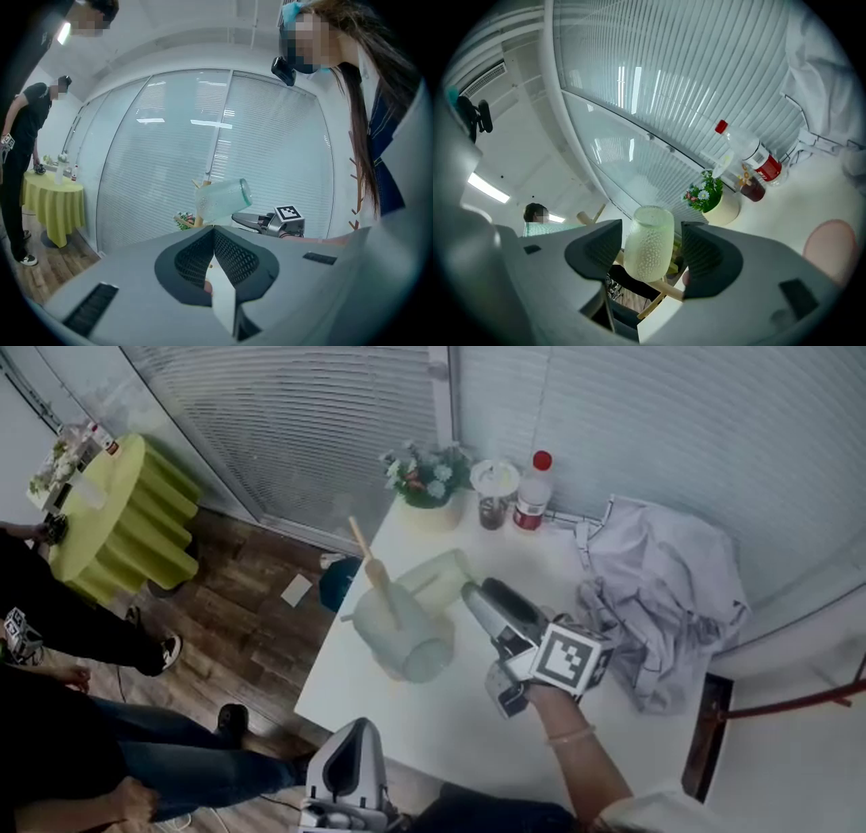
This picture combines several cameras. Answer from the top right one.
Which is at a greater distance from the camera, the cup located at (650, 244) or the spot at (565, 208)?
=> The spot at (565, 208) is the more distant one.
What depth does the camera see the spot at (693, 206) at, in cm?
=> Approximately 35.2 cm.
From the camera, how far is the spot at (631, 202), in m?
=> Maybe 1.606 m.
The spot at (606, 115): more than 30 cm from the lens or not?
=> Yes.
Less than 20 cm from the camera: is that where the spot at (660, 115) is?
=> No.
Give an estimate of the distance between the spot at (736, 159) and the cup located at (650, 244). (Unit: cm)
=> Estimated: 26.7 cm.
